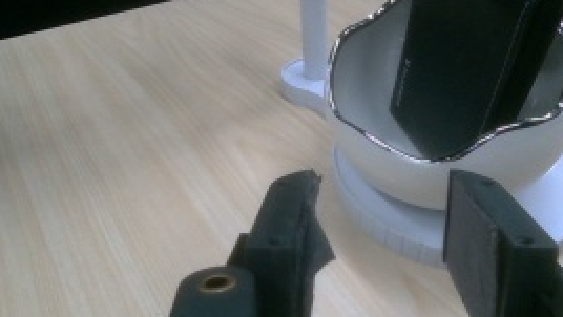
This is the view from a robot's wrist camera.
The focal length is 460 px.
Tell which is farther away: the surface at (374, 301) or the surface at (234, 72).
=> surface at (234, 72)
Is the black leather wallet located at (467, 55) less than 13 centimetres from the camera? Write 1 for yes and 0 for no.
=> 0
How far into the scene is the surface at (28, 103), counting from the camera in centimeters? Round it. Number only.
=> 39
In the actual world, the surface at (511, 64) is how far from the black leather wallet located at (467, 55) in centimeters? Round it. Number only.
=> 3
